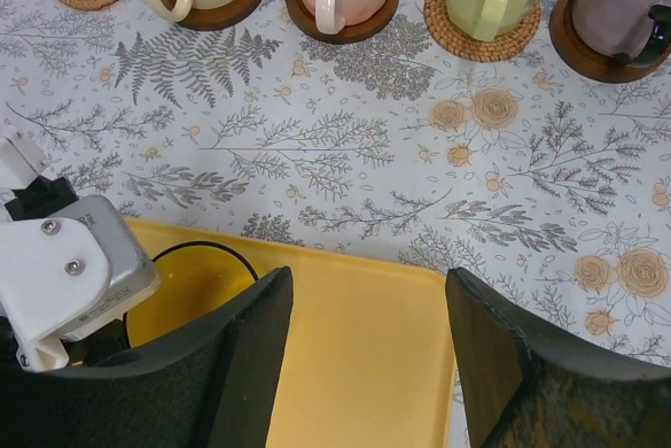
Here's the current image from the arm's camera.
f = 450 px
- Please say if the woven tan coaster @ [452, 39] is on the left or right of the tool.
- right
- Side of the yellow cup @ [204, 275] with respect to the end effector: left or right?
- left
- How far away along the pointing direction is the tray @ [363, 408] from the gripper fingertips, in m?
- 0.027 m
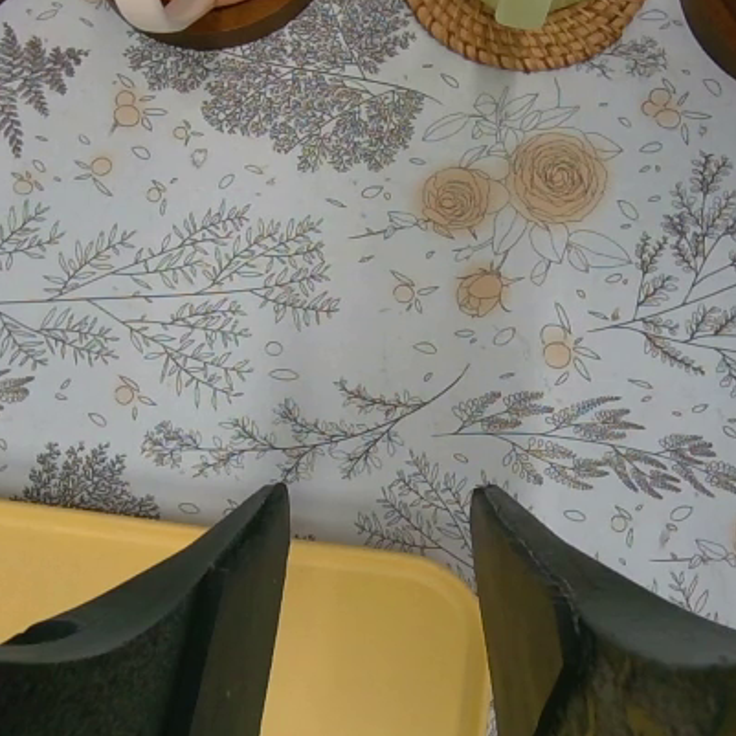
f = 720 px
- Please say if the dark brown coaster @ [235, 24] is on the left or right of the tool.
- left
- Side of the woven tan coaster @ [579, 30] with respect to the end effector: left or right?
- right
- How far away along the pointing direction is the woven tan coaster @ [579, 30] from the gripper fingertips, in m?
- 0.220 m
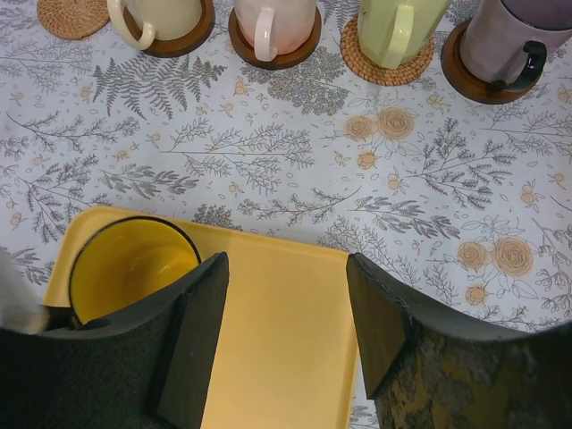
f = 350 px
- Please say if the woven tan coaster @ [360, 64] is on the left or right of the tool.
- right
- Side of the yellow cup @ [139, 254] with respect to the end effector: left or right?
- left
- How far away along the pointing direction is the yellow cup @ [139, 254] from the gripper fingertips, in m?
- 0.082 m
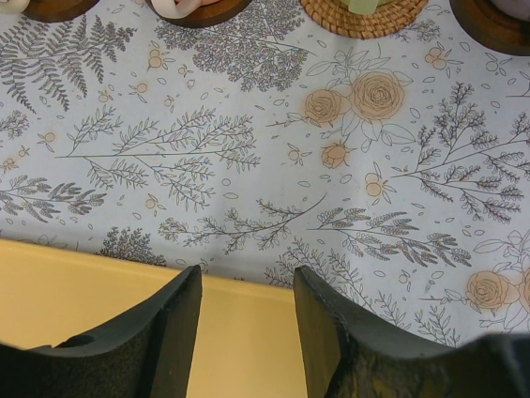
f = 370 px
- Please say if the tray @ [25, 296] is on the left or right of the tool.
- left
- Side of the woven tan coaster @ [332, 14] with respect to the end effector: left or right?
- right
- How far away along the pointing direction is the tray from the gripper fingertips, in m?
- 0.063 m
